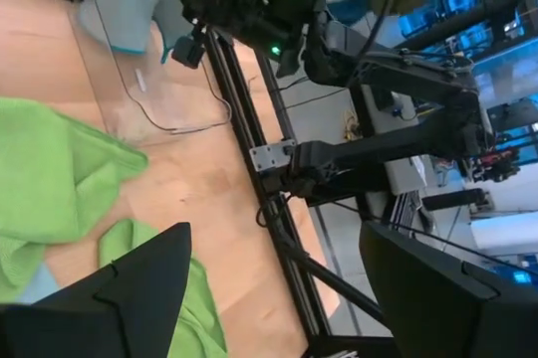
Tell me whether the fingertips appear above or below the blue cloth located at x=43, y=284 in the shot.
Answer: In the shot, the fingertips are above the blue cloth located at x=43, y=284.
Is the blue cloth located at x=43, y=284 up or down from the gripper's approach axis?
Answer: Go down.
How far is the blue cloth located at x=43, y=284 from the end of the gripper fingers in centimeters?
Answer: About 35.9 centimeters straight-line.
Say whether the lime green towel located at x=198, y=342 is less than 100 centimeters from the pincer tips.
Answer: Yes.
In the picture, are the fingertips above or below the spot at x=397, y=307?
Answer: In the picture, the fingertips are above the spot at x=397, y=307.
